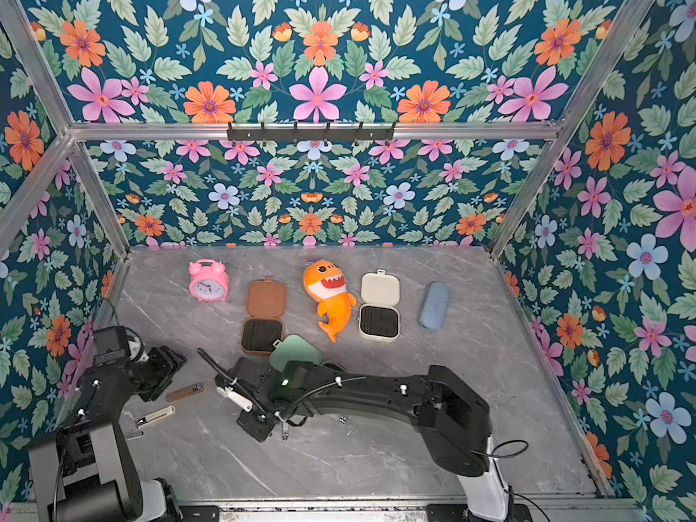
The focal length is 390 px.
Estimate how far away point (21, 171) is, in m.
0.82
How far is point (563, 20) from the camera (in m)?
0.78
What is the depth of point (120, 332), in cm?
74.7
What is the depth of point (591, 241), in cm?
88.6
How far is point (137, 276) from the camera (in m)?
1.17
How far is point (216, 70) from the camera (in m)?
0.85
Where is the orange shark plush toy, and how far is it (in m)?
(325, 282), 1.031 m
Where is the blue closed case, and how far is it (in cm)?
(437, 297), 108.8 cm
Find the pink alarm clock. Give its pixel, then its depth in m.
(209, 280), 1.042 m
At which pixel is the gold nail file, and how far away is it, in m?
(146, 420), 0.878 m
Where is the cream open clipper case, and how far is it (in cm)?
(380, 310), 106.3 cm
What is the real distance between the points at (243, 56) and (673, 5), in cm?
79.5
